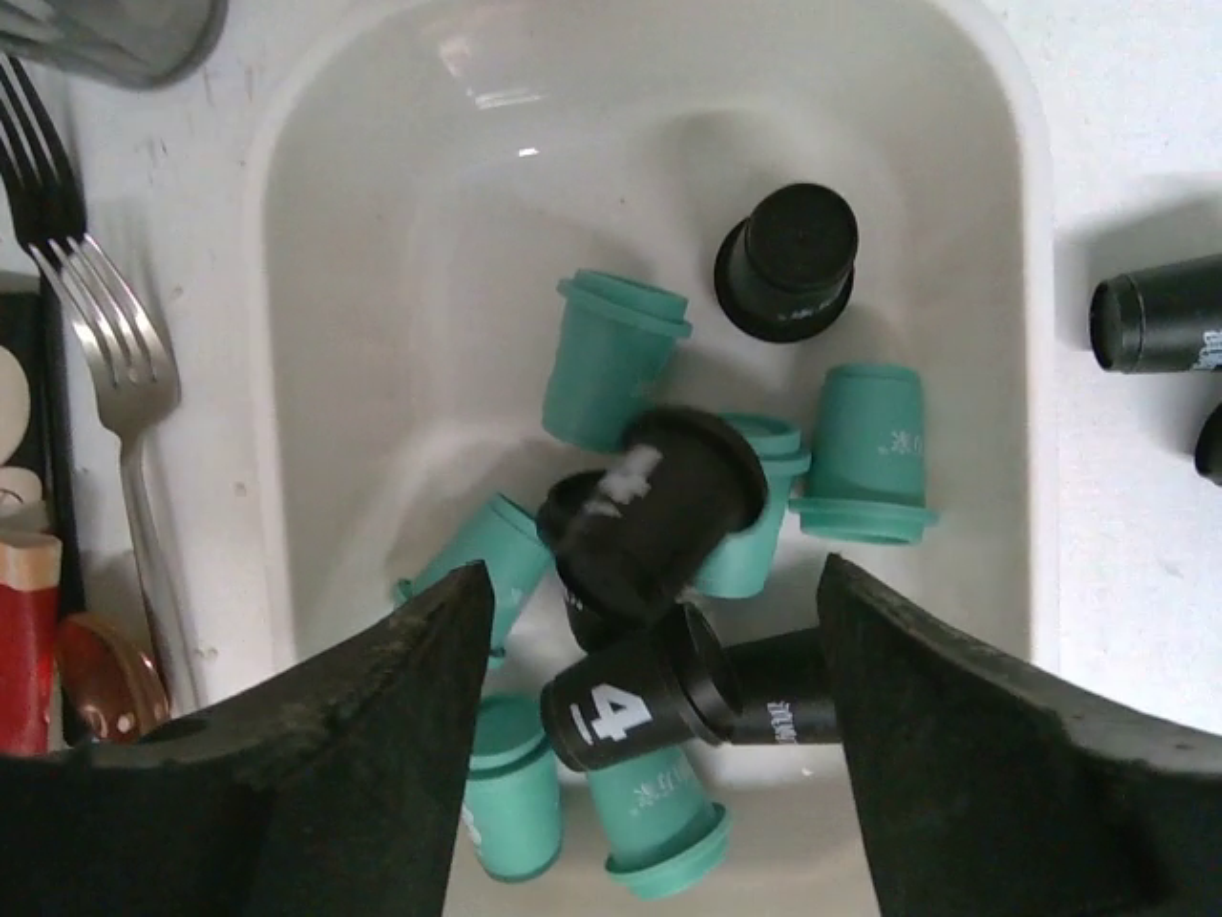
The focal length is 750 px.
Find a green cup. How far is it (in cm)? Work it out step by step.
Position in the image: (669, 831)
Edges: (610, 840), (719, 805)
Span in the image = √((719 - 610)² + (840 - 805)²) = 114 px
True span ≈ 3.0 cm
Distance = focal length · true span / span in the image = 750 · 3.0 / 114 = 19.7 cm
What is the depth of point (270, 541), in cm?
16.1
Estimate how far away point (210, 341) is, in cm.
22.7
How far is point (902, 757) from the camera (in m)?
0.095
